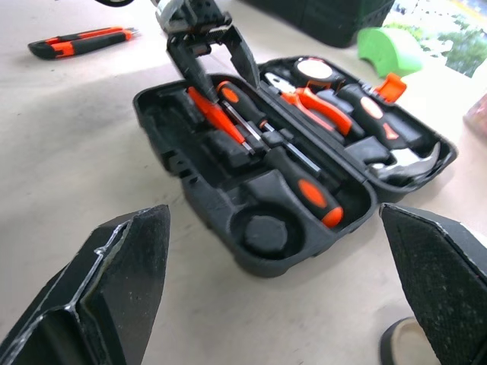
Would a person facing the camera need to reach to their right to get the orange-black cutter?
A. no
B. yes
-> B
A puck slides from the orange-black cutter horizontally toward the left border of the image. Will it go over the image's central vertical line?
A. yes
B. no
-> B
